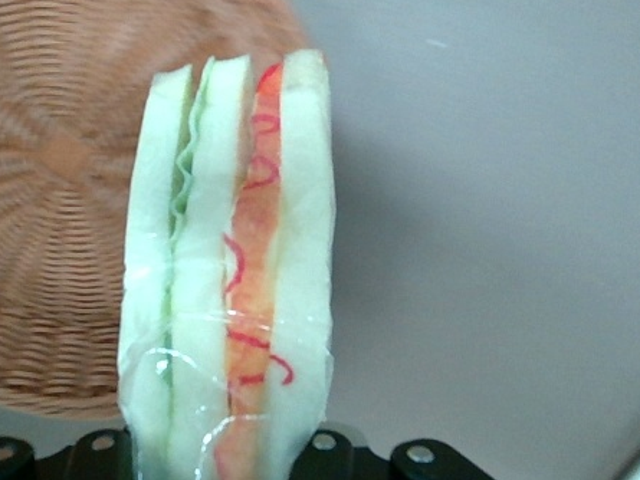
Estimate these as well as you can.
**The surface at <368, 226> and the surface at <436, 263>: distance?**
46 mm.

**Check which of the surface at <397, 30> and the surface at <304, 451> is farther from the camera.**
The surface at <397, 30>.

**Which one is more distant from the lens: the surface at <233, 135> or the surface at <117, 291>?**
The surface at <117, 291>.

**distance from camera to the surface at <368, 226>?**
331 mm.

**am i right that the surface at <436, 263> is further from camera than the surface at <183, 339>
Answer yes or no.**
Yes.

**If you measured straight from the surface at <117, 291> to the surface at <397, 30> with a ruler, what would you get?**
220 mm.

**Taking depth into account, what's the distance between the surface at <233, 135> and the surface at <183, 339>?**
52 mm.

